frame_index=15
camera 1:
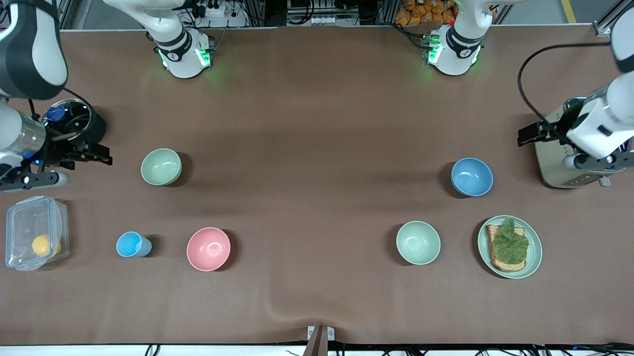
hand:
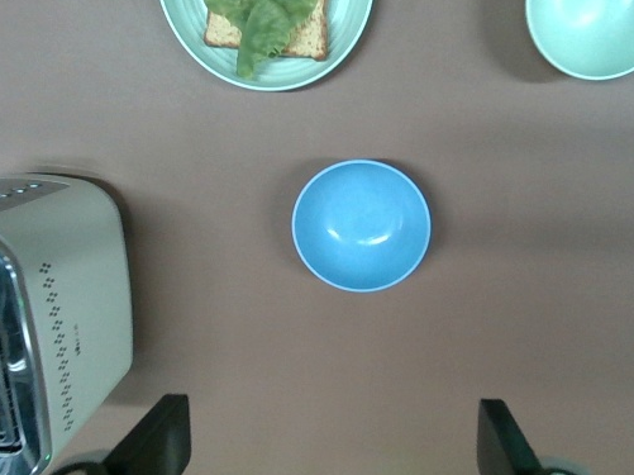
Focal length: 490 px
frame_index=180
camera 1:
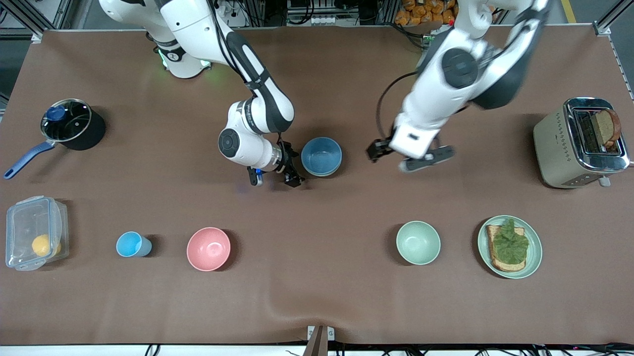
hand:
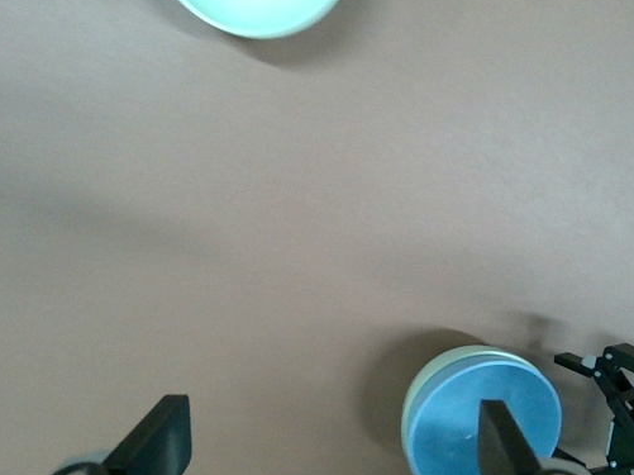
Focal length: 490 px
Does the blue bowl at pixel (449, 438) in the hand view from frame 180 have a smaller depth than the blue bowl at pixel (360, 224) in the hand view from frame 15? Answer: yes
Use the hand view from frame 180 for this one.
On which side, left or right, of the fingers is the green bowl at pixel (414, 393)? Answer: right
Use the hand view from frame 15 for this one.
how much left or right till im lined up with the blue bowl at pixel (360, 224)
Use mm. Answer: 3 mm right
